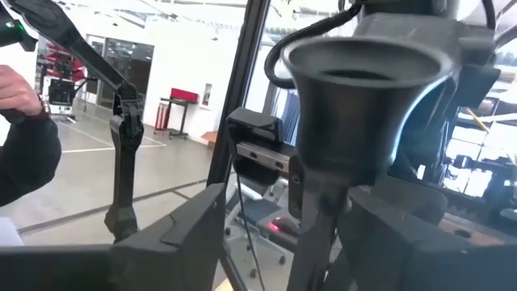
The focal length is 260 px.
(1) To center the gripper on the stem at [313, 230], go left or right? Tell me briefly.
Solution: To center on the stem at [313, 230], the arm must translate right.
